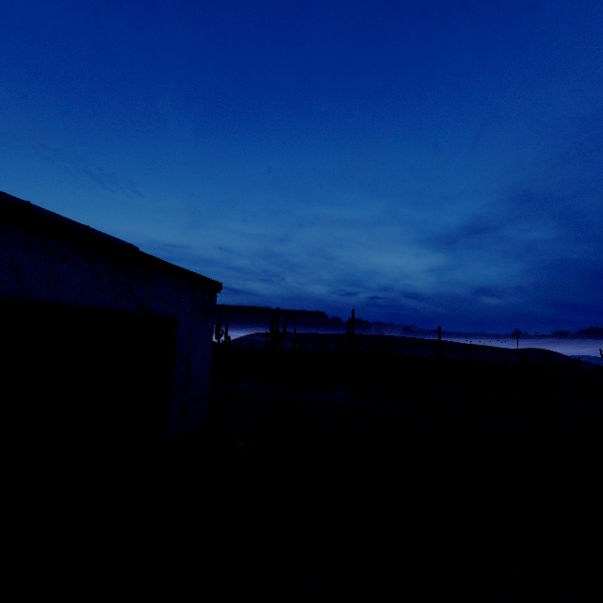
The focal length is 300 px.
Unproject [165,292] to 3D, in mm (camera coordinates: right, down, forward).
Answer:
(-2628, -173, 5820)

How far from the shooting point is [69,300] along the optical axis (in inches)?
158

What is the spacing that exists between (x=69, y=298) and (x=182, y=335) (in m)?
2.51

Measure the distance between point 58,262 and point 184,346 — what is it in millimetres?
2979

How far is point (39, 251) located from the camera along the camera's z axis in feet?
12.0

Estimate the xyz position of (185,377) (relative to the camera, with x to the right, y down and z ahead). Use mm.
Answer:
(-2491, 1623, 6453)

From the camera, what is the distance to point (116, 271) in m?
4.73

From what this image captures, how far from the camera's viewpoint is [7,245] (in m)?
3.34

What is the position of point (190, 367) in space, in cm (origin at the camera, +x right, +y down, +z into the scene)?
(-244, 146, 664)

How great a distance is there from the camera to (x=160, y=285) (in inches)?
223

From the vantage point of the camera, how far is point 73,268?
13.4ft

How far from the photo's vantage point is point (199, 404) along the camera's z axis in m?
6.98

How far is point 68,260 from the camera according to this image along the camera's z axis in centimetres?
400

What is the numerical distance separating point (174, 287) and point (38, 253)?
2.51 metres

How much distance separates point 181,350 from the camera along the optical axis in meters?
6.32
